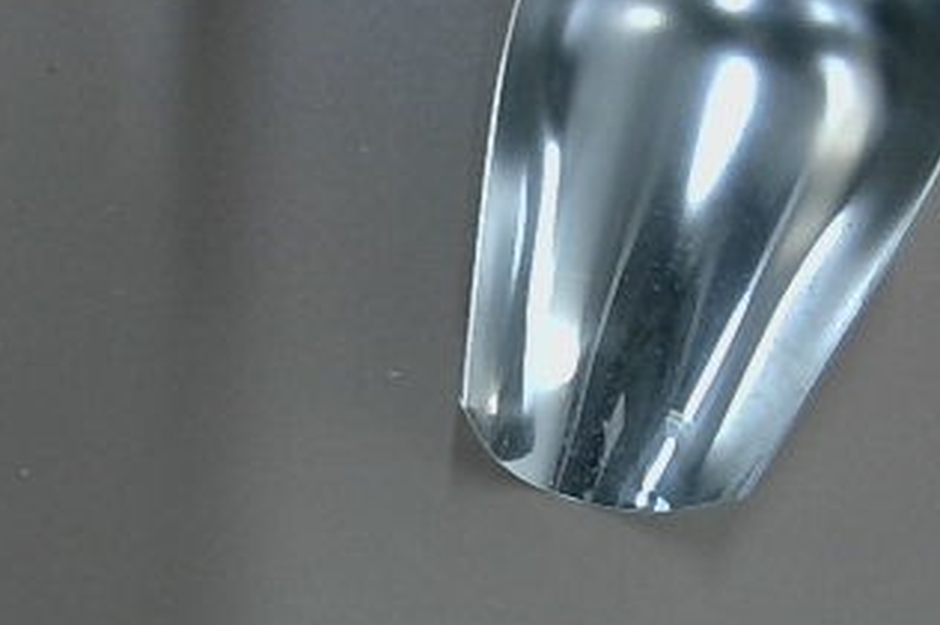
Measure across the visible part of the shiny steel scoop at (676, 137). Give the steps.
True span ≈ 9.3 cm
Endpoints: (497, 92), (922, 199)
Span in the image = sqrt((922 - 497)^2 + (199 - 92)^2) = 438 px
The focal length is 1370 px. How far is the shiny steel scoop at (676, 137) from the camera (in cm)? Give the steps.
Distance from the camera = focal length * true span / span in the image = 1370 * 9.3 / 438 = 29.1 cm
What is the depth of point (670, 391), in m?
0.307
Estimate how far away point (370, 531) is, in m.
0.333
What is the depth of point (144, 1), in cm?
33.0
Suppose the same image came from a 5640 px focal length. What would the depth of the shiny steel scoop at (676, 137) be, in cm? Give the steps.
Distance from the camera = focal length * true span / span in the image = 5640 * 9.3 / 438 = 119.8 cm
